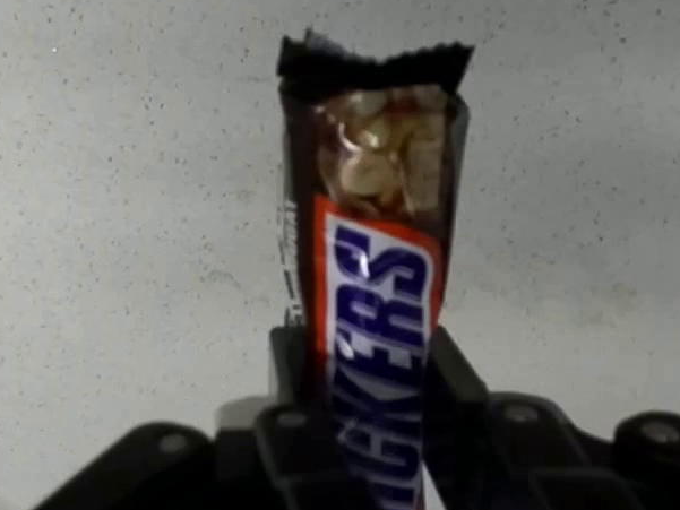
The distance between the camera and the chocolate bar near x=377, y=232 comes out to 16 cm.
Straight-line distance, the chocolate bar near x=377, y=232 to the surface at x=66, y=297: 41 cm.
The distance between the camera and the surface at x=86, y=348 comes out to 55 cm.
